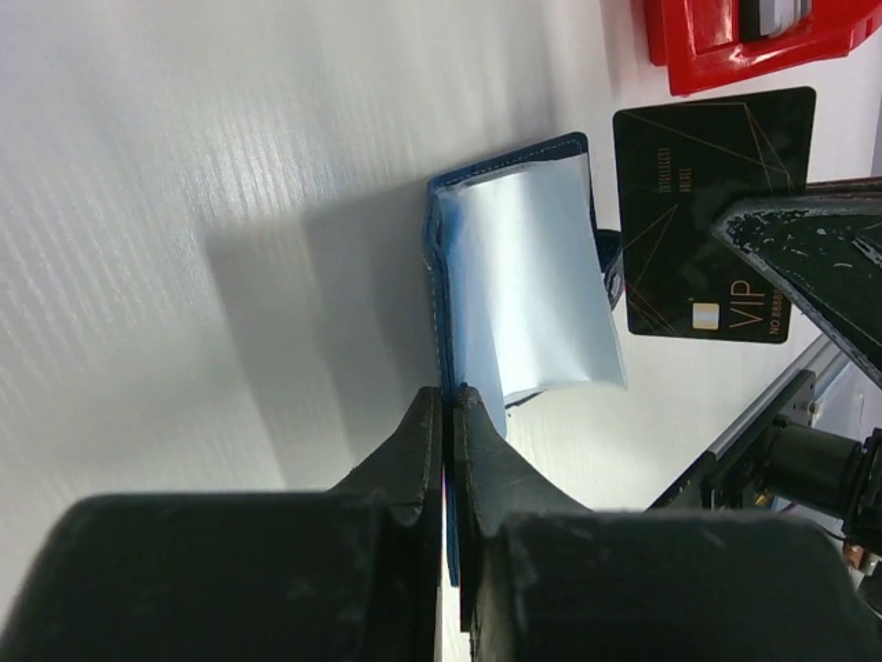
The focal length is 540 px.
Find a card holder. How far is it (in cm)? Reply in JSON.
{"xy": [525, 272], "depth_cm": 17.4}
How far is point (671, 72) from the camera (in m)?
0.229
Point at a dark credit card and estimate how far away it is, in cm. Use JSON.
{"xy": [693, 157], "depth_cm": 16.8}
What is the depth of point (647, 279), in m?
0.196
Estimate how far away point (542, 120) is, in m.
0.217
